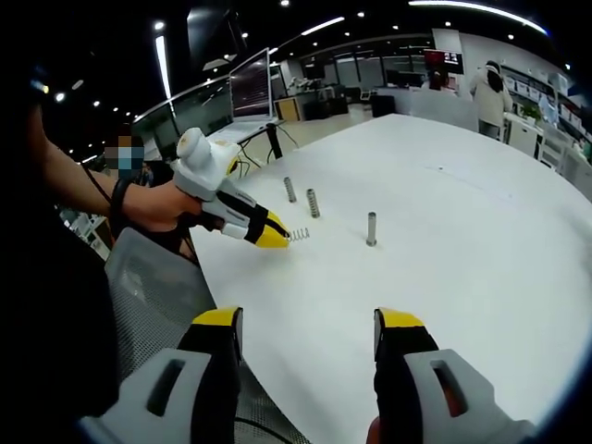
Operator: is the spot at (203, 93) further away than 200 cm from cam
Robot: yes
Operator: Depth to the spot at (296, 237), please. Use centimetres.
Robot: 34.5
Operator: Distance to the spot at (189, 126) exceeds distance to the spot at (437, 316) by how much? Use centimetres.
Robot: 421.5
Operator: Who's farther from the camera here, the spot at (363, 171) or the spot at (326, 299)?
Robot: spot at (363, 171)
Operator: How far is the spot at (428, 189) from where the picture was taken? Use centimetres.
Robot: 36.2
Operator: Compute the norm of the vector from the spot at (203, 93) to the spot at (296, 237). Use centimetres.
Robot: 614.4
Operator: For the log: distance between the spot at (437, 316) and the spot at (363, 171)? Use centimetres.
Robot: 38.5
